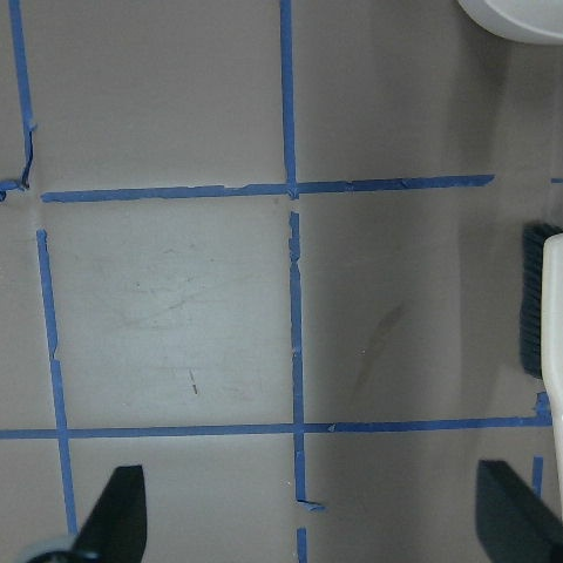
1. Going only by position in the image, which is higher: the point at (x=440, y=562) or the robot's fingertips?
the robot's fingertips
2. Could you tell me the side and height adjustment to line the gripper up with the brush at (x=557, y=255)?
right: 229 mm, then up: 48 mm
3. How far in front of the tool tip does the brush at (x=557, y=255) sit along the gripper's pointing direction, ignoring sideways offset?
around 302 mm
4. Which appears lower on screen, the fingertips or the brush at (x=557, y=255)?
the fingertips
